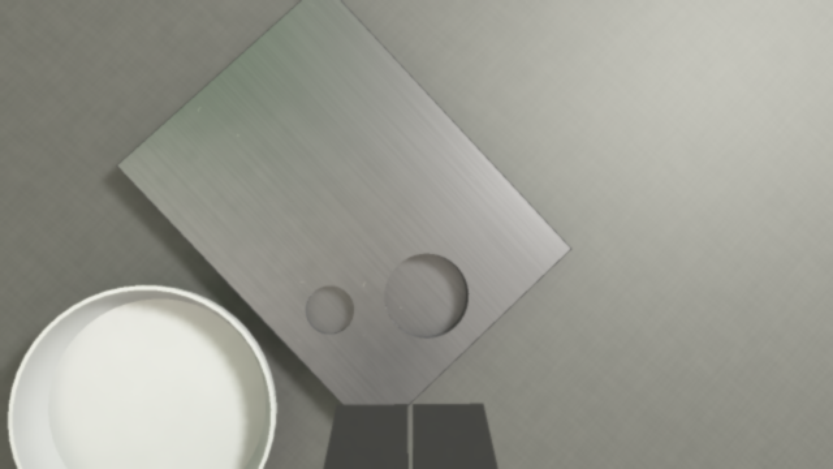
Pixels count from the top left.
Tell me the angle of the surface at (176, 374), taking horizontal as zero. 0 deg
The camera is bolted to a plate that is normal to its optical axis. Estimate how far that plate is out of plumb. 86 deg
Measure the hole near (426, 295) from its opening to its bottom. 8 millimeters
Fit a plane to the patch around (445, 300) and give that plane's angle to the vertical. 90 deg
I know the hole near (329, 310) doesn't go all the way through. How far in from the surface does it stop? 5 millimeters
